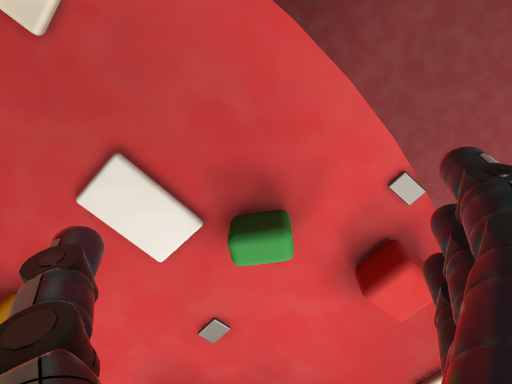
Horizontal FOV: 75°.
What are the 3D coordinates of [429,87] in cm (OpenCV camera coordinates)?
(49.9, -30.1, 95.2)

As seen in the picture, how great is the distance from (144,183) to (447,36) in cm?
96.8

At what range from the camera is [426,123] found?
39.30 inches

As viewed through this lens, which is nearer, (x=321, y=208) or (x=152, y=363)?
(x=321, y=208)

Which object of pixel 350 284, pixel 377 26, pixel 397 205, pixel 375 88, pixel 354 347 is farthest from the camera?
pixel 375 88

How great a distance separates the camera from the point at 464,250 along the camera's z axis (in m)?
0.102

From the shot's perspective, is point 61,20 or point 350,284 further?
point 350,284

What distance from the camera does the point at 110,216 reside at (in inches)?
10.77

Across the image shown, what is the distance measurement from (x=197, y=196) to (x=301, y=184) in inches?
3.37

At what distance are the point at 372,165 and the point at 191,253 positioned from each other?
0.172m

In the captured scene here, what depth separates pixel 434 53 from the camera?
2.992 feet

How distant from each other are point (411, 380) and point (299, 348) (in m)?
0.137

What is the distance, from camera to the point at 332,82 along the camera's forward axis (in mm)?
231

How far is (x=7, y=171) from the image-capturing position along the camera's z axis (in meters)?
0.266

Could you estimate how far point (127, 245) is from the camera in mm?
296

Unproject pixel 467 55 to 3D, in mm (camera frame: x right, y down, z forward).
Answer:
(583, -376, 912)

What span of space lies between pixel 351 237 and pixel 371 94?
2.597 ft

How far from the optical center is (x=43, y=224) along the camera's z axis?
0.945 feet

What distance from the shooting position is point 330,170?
0.260m

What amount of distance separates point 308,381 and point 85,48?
38.8 cm

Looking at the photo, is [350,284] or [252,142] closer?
[252,142]

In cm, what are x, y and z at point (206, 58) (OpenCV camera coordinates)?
(-3.4, -9.1, 22.5)

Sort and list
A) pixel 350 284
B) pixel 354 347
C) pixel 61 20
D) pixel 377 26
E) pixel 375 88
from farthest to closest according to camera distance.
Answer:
pixel 375 88 > pixel 377 26 > pixel 354 347 > pixel 350 284 > pixel 61 20
